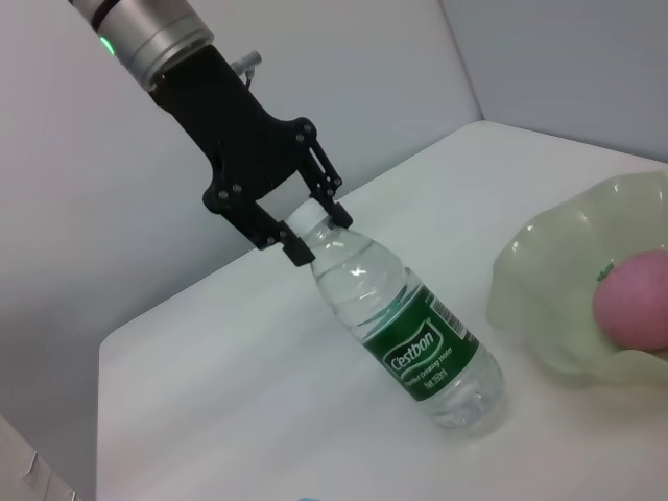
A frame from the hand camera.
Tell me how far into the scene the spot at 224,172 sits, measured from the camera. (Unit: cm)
Depth: 37.2 centimetres.
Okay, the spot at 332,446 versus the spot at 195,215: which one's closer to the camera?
I'd say the spot at 332,446.
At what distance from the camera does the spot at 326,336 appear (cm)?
That's 60.0 centimetres.
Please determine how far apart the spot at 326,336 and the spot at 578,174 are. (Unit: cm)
It comes to 30.9 centimetres.
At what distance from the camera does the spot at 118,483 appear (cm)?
54.6 centimetres, roughly.
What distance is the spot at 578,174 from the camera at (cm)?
About 65.5 centimetres.
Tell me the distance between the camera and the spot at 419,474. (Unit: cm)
The camera is 41.8 centimetres from the spot at 419,474.
